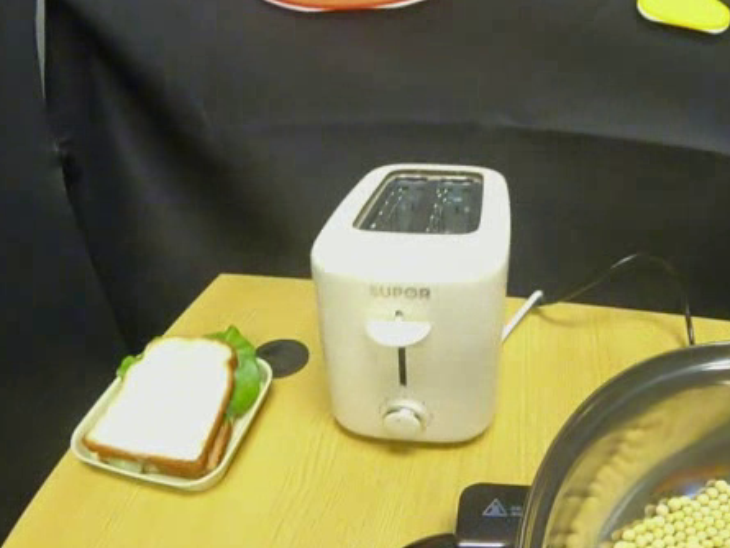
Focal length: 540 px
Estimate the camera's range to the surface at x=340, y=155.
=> 0.594 meters
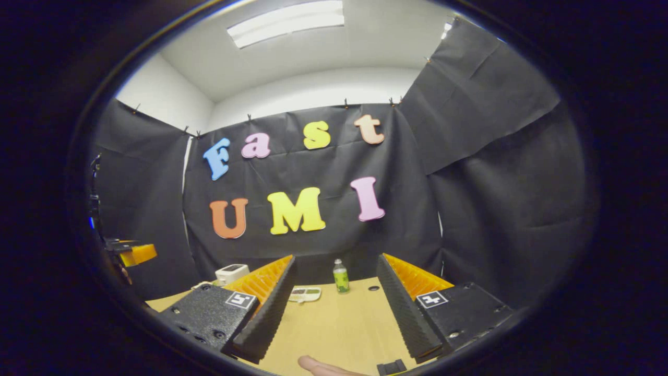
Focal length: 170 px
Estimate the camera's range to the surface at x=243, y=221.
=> 0.988 meters
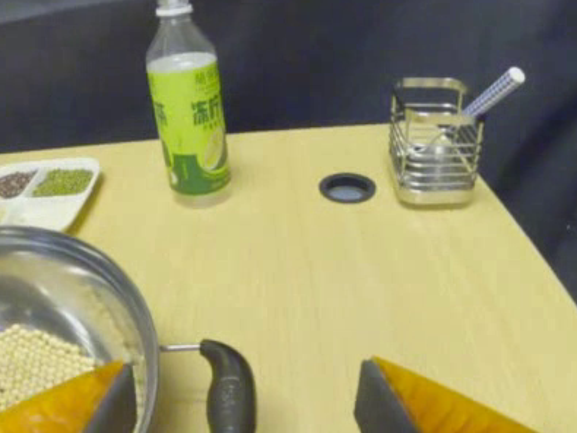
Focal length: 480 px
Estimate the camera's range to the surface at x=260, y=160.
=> 0.516 meters
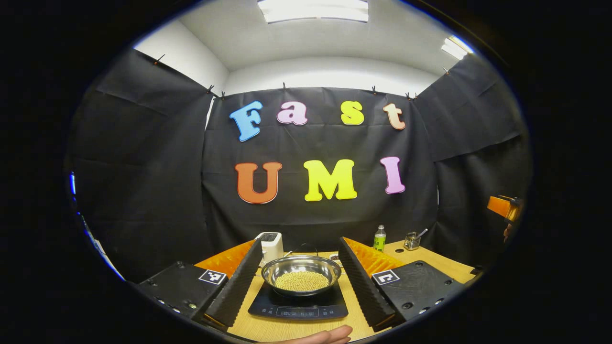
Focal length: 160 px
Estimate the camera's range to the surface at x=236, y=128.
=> 1.046 meters
